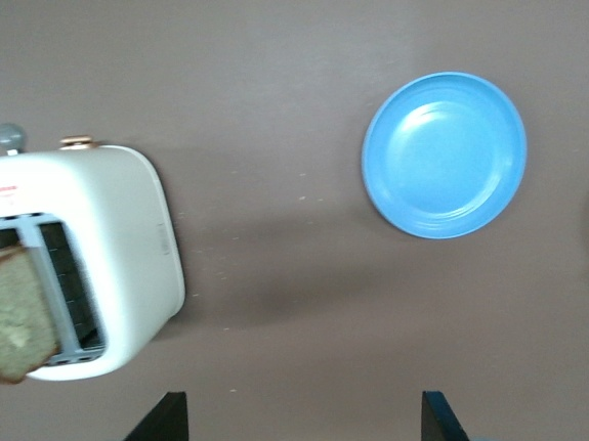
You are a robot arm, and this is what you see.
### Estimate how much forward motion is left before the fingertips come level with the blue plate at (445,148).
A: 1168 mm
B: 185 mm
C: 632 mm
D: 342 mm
D

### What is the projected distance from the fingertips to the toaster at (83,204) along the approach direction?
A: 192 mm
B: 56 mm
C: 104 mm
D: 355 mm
A

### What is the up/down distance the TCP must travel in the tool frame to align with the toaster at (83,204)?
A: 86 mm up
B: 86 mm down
A

